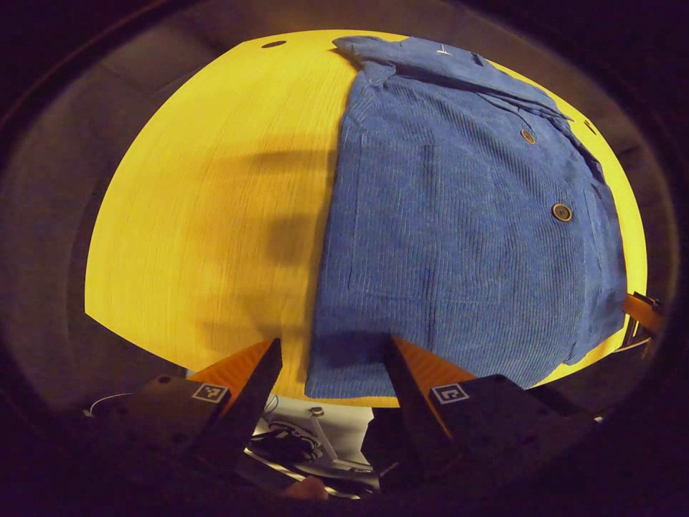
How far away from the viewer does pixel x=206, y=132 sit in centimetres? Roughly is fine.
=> ~18 centimeters
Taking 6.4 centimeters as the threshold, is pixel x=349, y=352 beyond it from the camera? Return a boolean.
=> True
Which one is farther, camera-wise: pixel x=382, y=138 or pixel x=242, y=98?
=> Pixel x=242, y=98
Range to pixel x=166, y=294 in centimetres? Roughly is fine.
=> ~16 centimeters
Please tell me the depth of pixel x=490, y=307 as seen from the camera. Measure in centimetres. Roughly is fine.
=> ~14 centimeters
